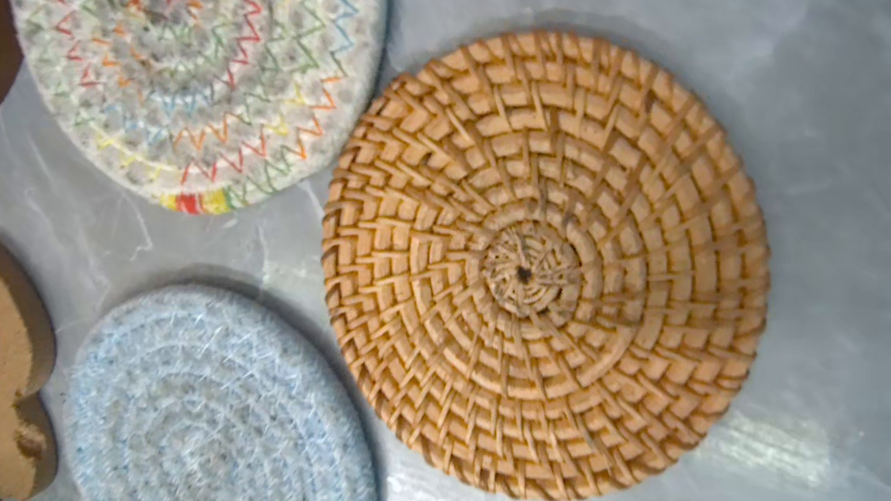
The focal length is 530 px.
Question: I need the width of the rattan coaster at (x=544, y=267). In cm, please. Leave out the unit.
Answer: 10.6

